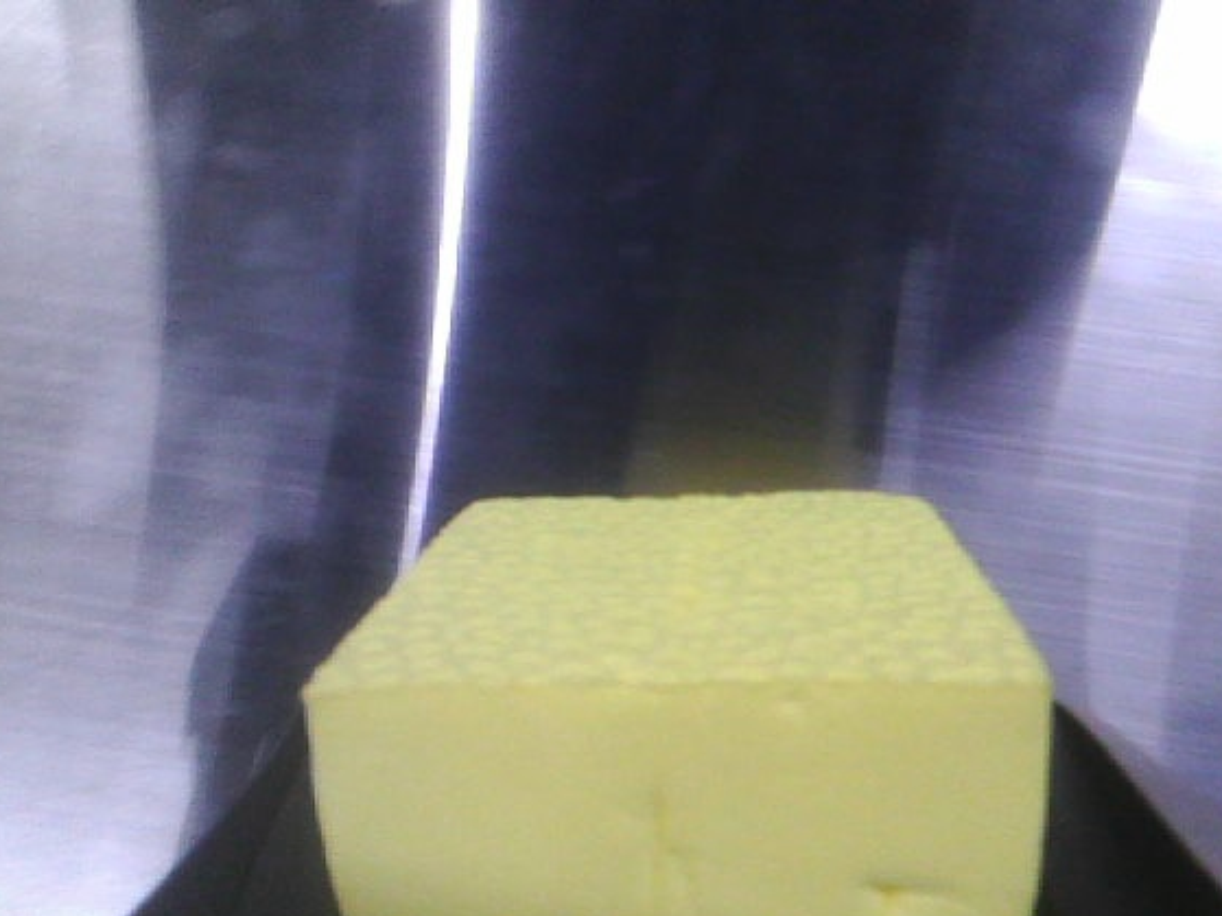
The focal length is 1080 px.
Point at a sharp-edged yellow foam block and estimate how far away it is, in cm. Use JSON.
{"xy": [680, 774], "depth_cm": 7.5}
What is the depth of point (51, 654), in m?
0.213
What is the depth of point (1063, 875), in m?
0.084
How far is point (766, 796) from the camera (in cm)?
7.6
